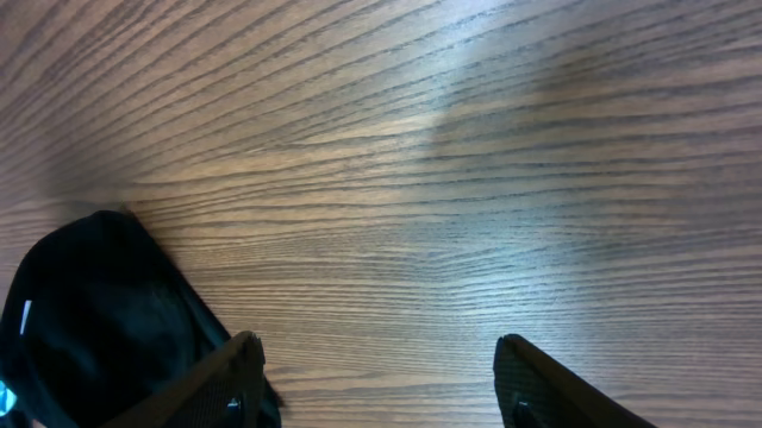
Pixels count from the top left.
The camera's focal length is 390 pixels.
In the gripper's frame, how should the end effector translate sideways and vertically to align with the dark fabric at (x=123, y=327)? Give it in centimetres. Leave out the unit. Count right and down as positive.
-18.1, 11.7
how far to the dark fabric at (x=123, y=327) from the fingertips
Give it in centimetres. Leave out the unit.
25.7
